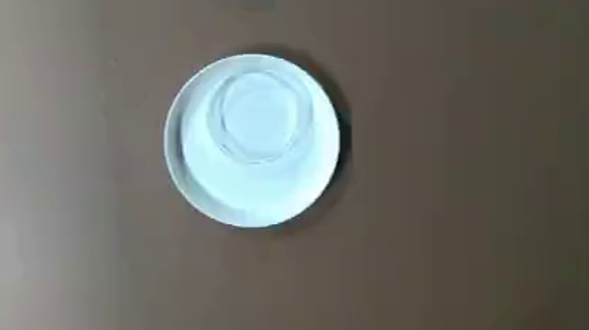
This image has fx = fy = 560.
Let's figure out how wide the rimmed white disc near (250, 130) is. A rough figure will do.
19cm.
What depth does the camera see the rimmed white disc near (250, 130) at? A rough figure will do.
60cm.
